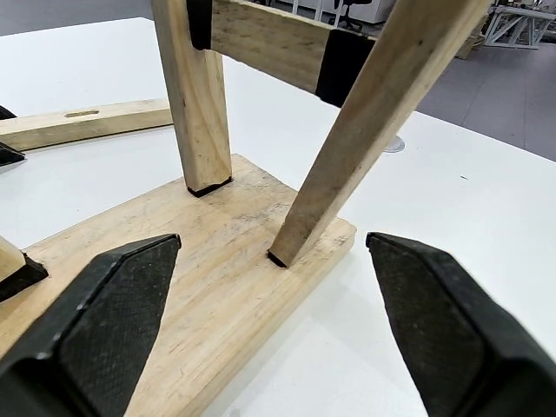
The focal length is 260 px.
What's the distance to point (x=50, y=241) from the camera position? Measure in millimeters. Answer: approx. 171 millimetres
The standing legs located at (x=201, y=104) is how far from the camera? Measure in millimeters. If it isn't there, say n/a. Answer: approx. 176 millimetres
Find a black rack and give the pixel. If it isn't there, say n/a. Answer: n/a
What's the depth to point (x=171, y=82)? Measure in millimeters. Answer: approx. 166 millimetres
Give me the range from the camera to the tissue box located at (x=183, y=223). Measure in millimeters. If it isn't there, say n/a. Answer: n/a
